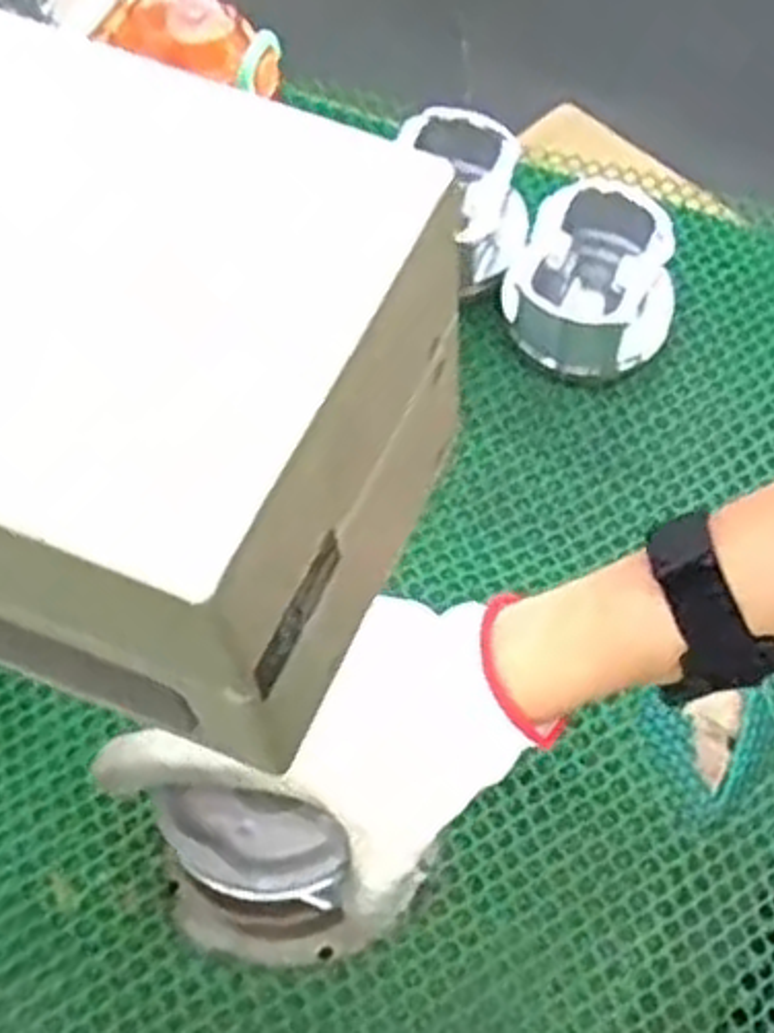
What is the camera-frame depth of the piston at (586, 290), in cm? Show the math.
Opposite edges: (586, 178), (586, 380)
Physical size across the line of sight ≈ 11.2 cm
Size in the image = 380 − 178 = 202 px
Focal length ≈ 1270 px
Distance = focal length × physical size ÷ size in the image = 1270 × 11.2 ÷ 202 = 70.4 cm
